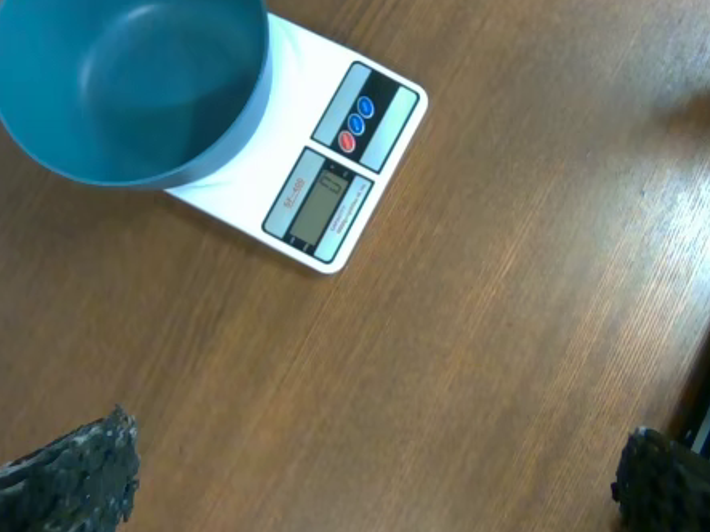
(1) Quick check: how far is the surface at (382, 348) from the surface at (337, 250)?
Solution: Just about 7.6 centimeters.
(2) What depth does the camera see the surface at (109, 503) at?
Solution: It's about 8.9 centimeters away.
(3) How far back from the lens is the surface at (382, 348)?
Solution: Roughly 36.9 centimeters from the viewpoint.
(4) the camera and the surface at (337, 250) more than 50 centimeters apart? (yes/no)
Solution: No.
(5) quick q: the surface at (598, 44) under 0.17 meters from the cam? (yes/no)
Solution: No.
